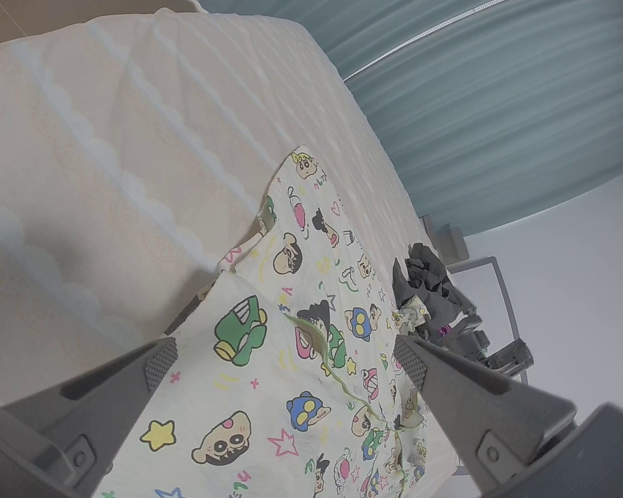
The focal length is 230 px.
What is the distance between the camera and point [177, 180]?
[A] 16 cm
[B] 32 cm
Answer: [A]
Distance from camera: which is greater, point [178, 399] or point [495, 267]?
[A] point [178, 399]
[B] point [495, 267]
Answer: [B]
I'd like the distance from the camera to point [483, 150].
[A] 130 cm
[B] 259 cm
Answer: [A]
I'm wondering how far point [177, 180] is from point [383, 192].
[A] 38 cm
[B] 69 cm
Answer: [B]
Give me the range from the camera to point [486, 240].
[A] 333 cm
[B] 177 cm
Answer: [B]
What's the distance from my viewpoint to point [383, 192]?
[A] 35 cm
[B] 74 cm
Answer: [B]
